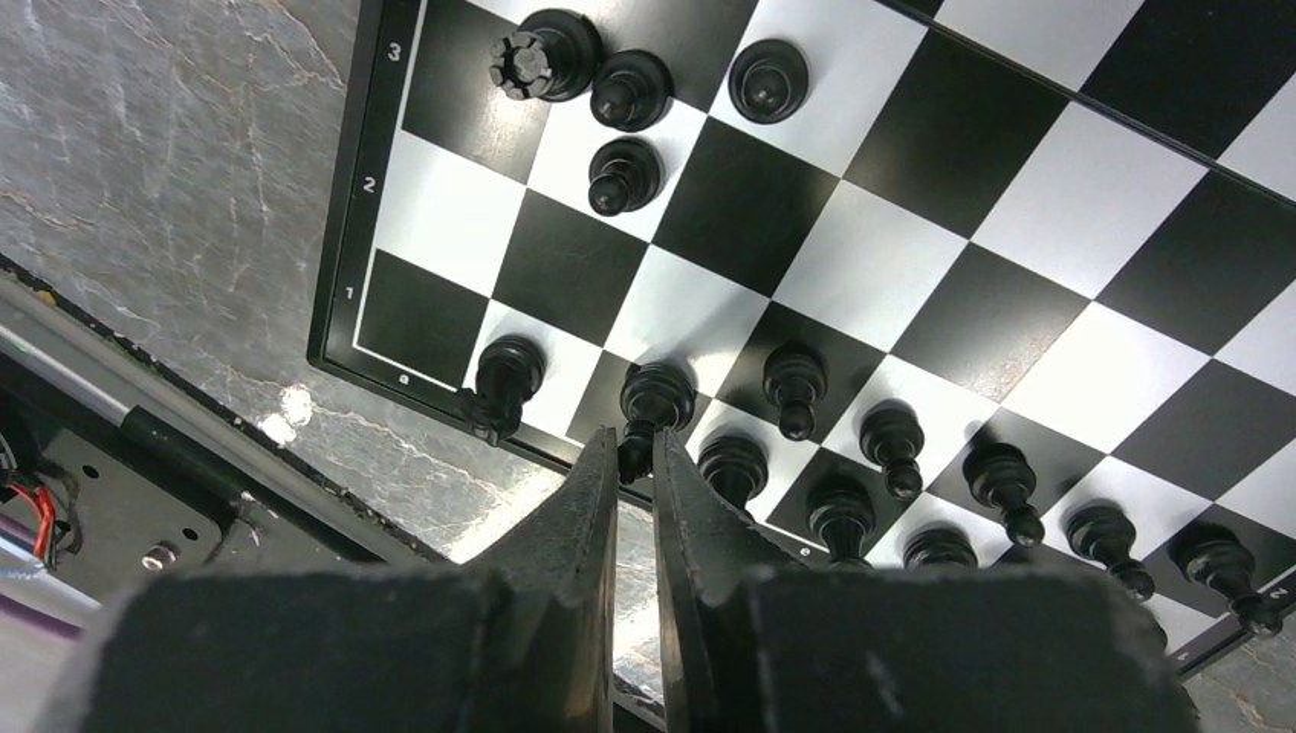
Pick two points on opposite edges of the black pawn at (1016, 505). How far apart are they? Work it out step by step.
Physical size ≈ 2.6 cm
Opposite edges: (982, 448), (1038, 542)
Apparent size = √((1038 - 982)² + (542 - 448)²) = 109 px
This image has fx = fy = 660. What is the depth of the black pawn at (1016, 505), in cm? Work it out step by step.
Depth = focal length × physical size / apparent size = 660 × 2.6 / 109 = 15.7 cm
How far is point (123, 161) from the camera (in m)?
0.185
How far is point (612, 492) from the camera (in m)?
0.105
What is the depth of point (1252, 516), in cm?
16.8
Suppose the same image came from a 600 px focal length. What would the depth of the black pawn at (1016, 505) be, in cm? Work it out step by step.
Depth = focal length × physical size / apparent size = 600 × 2.6 / 109 = 14.3 cm
